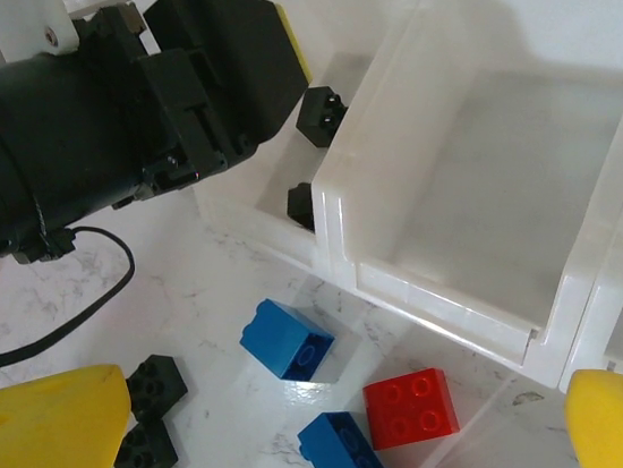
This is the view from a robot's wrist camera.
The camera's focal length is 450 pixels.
Q: Which way, left or right, should the red lego at (x=410, y=408) be dragged across the image to reach the blue lego at (x=288, y=340)? Answer in JSON.
A: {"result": "left"}
Q: Would a 6.8cm forward shift leave the gripper's fingertips short of the tray at (x=435, y=283)? Answer in JSON.
A: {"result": true}
Q: Pretend the robot grabs the tray at (x=435, y=283) and brings it to the blue lego at (x=288, y=340). Does the gripper carry it left or right in the frame? Answer in JSON.
A: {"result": "left"}
Q: In this photo, which way must the red lego at (x=410, y=408) travel vertically to reach the tray at (x=435, y=283): up or down? Answer in JSON.
A: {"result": "up"}
